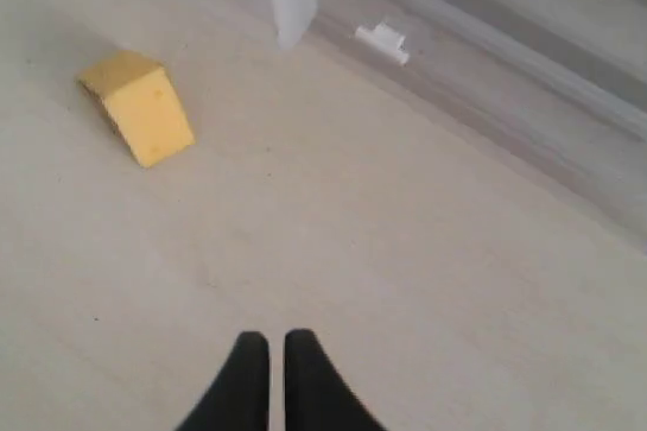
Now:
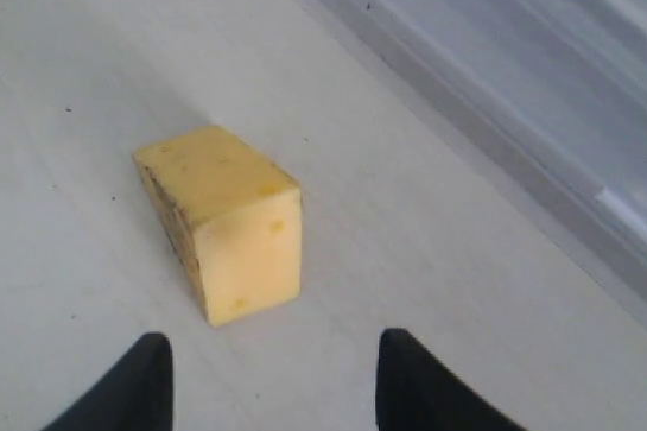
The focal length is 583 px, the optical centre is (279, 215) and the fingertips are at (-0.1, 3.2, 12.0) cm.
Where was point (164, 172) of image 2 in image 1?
[90, 80]
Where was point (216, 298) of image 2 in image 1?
[137, 147]
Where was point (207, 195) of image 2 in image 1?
[112, 83]
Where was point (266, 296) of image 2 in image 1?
[171, 143]
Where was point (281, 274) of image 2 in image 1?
[175, 127]
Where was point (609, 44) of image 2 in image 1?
out of view
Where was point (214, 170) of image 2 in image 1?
[118, 71]
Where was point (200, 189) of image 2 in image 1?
[107, 80]
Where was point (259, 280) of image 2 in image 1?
[162, 133]
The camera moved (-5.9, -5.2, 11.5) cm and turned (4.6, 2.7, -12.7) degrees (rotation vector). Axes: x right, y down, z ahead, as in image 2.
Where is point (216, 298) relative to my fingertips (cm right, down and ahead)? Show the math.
In image 1: (137, 147)
Lens distortion: small
With the camera's turn undone = (137, 147) rotated by (-4.6, -2.7, 12.7) degrees = (122, 161)
Shift in y = 161 - 298 = -137 px
Pixels from centre = 161 - 215 = -54 px
Depth = (focal length · move down - pixels from centre · move ahead) / shift = (583 · (-5.2) - (-54) · 11.5) / (-137) = (-3031.6 - (-621)) / (-137) = -2410.6 / (-137) = 17.6 cm
Right of the camera = (x - centre x) · depth / focal length = (216 - 279) · 17.6 / 583 = -1.9 cm
Down from the camera = (y - centre y) · depth / focal length = (298 - 215) · 17.6 / 583 = 2.5 cm
Offset = (right, down, depth) - fingertips = (-1.9, 2.5, 17.6) - (-0.1, 3.2, 12.0) = (-1.8, -0.7, 5.6) cm
Between the fingers? no
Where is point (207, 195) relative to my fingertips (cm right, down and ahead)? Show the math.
In image 1: (112, 83)
Lens distortion: small
With the camera's turn undone = (112, 83) rotated by (-4.6, -2.7, 12.7) degrees = (113, 93)
Shift in y = 93 - 195 = -102 px
Pixels from centre = 93 - 215 = -122 px
Depth = (focal length · move down - pixels from centre · move ahead) / shift = (583 · (-5.2) - (-122) · 11.5) / (-102) = (-3031.6 - (-1403)) / (-102) = -1628.6 / (-102) = 16.0 cm
Right of the camera = (x - centre x) · depth / focal length = (207 - 279) · 16.0 / 583 = -2.0 cm
Down from the camera = (y - centre y) · depth / focal length = (195 - 215) · 16.0 / 583 = -0.5 cm
Offset = (right, down, depth) - fingertips = (-2.0, -0.5, 16.0) - (-0.1, 3.2, 12.0) = (-1.9, -3.7, 4.0) cm
Between the fingers? no
